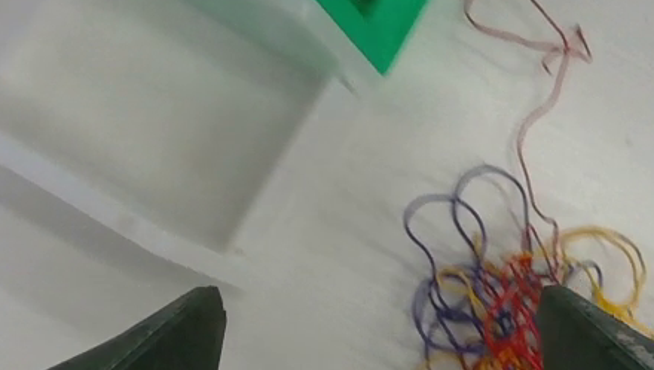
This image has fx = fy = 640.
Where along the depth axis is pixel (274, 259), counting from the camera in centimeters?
Roughly 33.4 centimetres from the viewpoint.
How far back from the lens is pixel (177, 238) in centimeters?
Roughly 26.2 centimetres.
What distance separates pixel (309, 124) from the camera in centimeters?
Depth: 29.7 centimetres.
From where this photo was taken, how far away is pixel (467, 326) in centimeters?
About 33.3 centimetres.
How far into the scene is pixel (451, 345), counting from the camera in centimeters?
About 33.2 centimetres.
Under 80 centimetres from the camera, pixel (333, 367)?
yes
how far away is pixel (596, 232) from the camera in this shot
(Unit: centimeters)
Looks like 33.9 centimetres.
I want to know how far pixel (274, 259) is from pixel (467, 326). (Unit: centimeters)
Looks like 10.8 centimetres.
